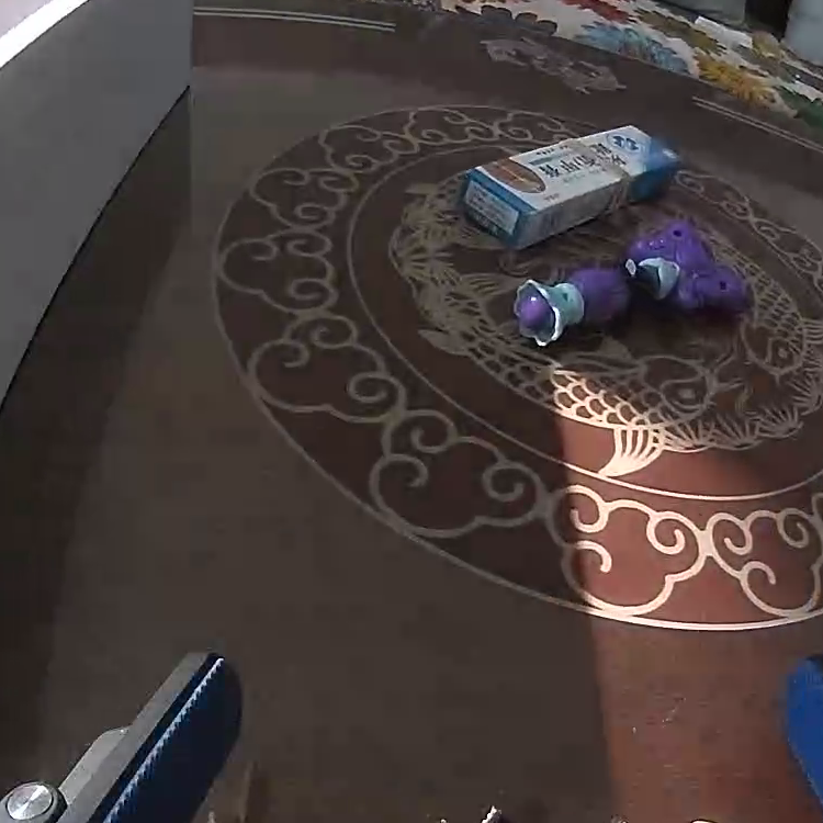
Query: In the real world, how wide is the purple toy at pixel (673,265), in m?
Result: 0.049 m
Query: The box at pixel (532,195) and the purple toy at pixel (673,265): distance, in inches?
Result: 2.7 in
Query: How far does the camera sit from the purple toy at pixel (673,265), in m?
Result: 0.286 m
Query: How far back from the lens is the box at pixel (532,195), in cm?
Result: 28.1 cm
